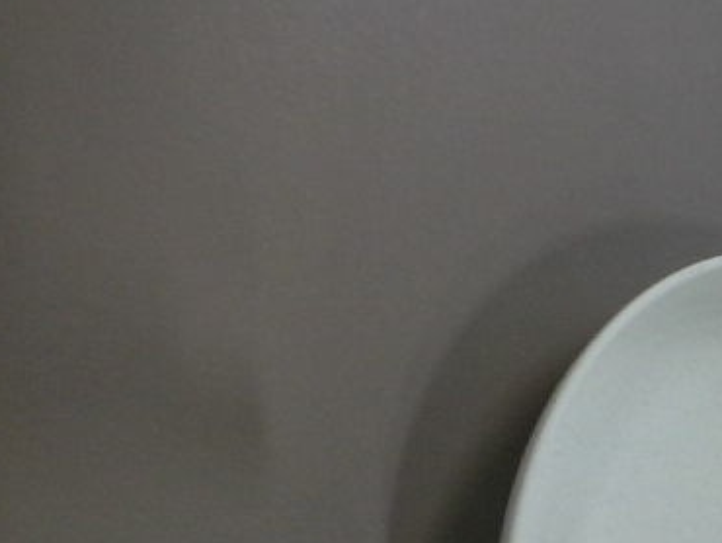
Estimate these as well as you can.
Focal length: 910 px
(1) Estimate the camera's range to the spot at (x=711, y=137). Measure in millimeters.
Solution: Roughly 287 mm.
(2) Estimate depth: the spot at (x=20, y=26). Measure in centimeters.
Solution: Roughly 21.2 cm.
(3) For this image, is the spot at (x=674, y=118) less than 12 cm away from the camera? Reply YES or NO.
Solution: NO.
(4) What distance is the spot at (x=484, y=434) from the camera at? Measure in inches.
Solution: Roughly 9.6 in.
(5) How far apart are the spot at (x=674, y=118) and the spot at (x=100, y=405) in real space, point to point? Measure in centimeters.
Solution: Roughly 19.1 cm.
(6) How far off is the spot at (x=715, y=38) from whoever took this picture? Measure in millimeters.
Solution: Roughly 293 mm.
